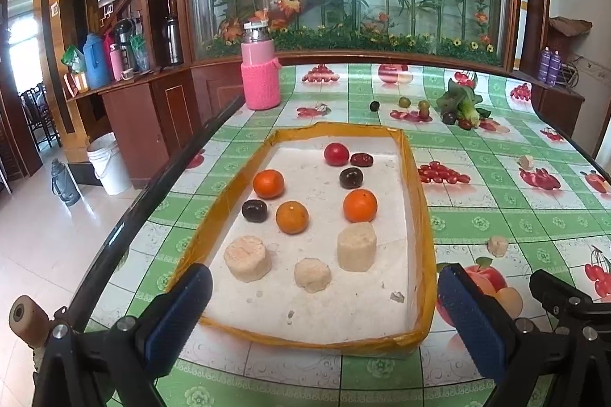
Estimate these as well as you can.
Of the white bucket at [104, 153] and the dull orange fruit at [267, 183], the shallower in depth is the dull orange fruit.
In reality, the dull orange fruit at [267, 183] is 3.4 cm wide.
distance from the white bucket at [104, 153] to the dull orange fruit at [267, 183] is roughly 173.9 cm
